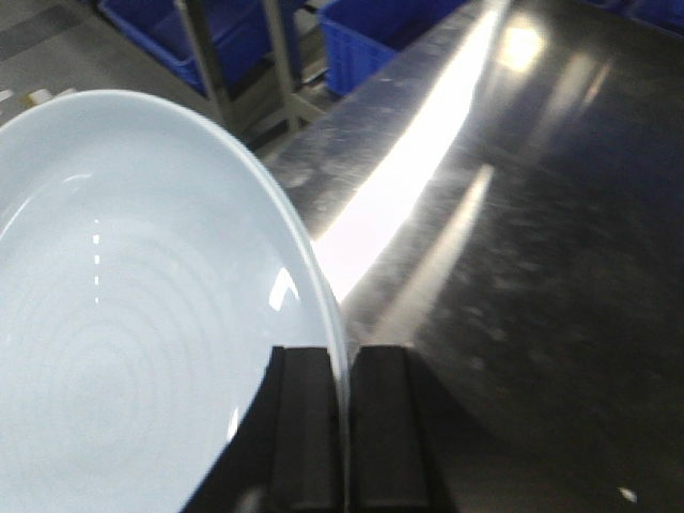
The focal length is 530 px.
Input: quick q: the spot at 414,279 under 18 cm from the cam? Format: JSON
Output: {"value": false}
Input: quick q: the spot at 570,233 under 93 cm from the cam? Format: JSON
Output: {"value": true}
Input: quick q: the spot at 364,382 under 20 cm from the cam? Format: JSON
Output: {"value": true}
